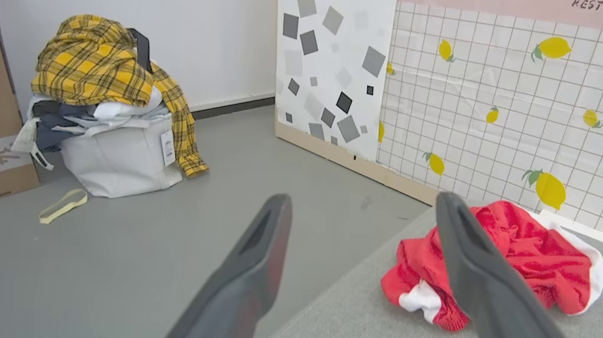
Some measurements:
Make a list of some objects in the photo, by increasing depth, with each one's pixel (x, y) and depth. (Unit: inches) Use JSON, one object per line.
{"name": "red cloth", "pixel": [556, 271], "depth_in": 13.8}
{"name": "yellow plaid shirt", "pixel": [91, 59], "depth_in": 38.0}
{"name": "yellow strap", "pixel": [57, 209], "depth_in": 42.3}
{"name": "white fabric basket", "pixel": [126, 159], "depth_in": 43.0}

